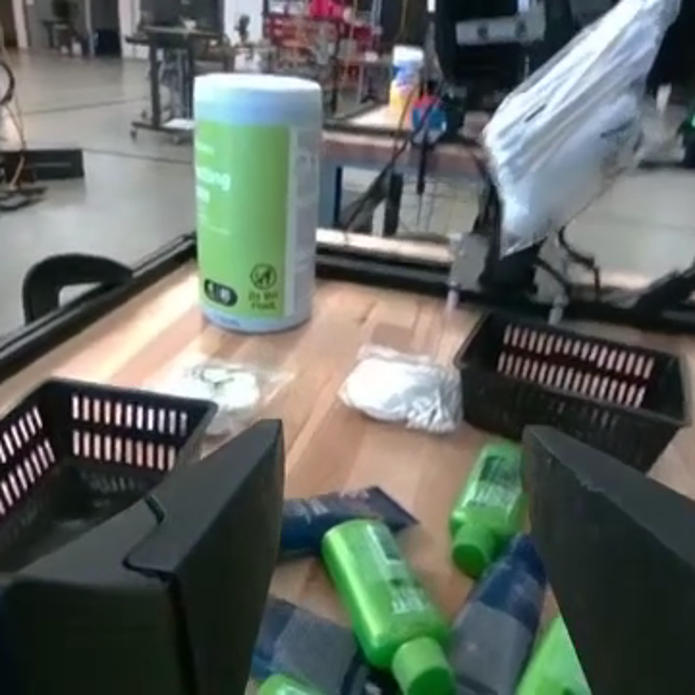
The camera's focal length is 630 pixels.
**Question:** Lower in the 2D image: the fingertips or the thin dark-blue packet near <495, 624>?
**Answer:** the thin dark-blue packet near <495, 624>

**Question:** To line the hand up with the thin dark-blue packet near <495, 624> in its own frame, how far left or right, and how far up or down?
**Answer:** right 5.7 centimetres, then down 16.1 centimetres

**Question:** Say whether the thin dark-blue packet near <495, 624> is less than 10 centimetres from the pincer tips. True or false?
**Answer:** false

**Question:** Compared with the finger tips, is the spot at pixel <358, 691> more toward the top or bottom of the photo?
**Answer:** bottom

